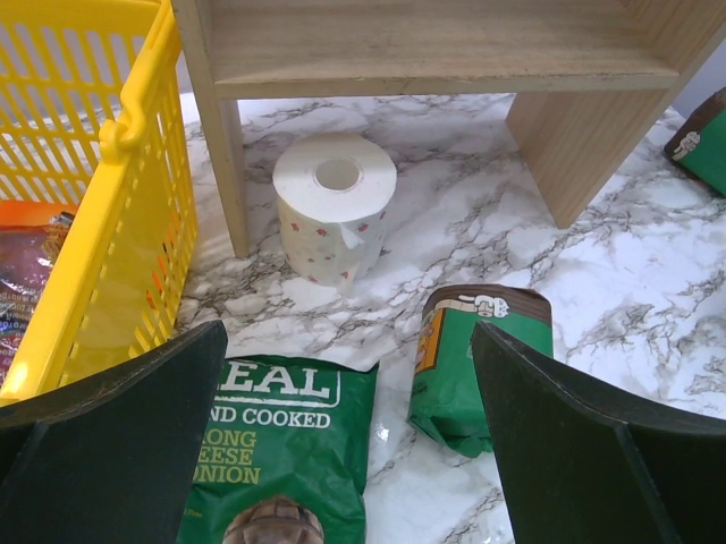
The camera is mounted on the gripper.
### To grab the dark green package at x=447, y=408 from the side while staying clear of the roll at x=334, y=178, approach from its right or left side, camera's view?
right

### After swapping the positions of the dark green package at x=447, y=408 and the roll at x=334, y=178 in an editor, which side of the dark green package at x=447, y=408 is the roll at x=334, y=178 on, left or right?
right

